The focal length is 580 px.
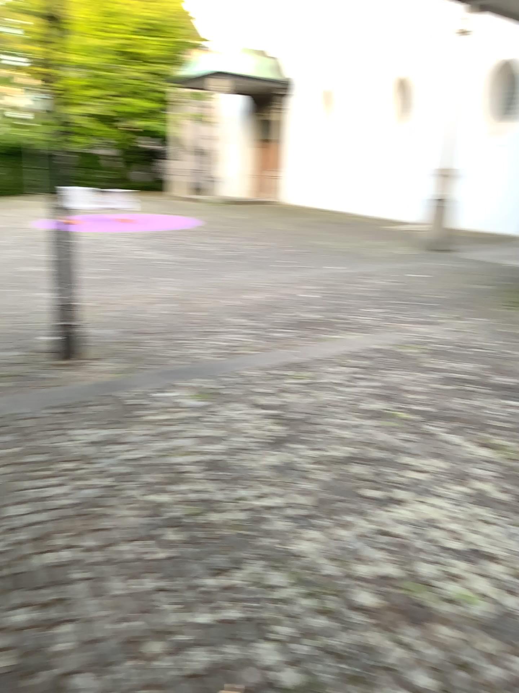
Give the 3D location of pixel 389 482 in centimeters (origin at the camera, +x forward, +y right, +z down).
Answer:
(285, 64, 68)

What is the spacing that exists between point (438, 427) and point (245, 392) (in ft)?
4.23

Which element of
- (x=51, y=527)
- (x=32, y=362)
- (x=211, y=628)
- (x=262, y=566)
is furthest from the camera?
(x=32, y=362)

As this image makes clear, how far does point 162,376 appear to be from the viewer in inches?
168

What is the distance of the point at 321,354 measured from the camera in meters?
4.77

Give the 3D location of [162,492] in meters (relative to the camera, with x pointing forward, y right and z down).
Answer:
(2.72, -0.46, 0.70)

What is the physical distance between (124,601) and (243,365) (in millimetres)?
2620

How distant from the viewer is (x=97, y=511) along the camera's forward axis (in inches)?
101

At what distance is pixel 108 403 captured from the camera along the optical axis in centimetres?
377

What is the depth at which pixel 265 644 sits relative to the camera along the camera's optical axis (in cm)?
183

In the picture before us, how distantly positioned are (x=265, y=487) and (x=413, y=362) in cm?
223

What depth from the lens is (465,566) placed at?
7.30 feet

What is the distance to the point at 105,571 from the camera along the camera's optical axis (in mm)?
2172

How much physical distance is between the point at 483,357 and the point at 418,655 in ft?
11.0

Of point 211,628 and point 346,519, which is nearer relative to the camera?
point 211,628

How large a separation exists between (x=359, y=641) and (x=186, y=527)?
89 centimetres

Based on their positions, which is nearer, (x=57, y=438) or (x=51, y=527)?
(x=51, y=527)

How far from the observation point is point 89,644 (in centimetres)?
183

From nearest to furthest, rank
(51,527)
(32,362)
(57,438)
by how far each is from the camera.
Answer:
(51,527), (57,438), (32,362)

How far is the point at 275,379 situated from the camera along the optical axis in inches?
167

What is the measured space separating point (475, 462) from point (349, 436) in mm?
702

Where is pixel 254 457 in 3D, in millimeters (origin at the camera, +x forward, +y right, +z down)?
(3082, -35, 604)

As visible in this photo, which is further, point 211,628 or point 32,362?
point 32,362
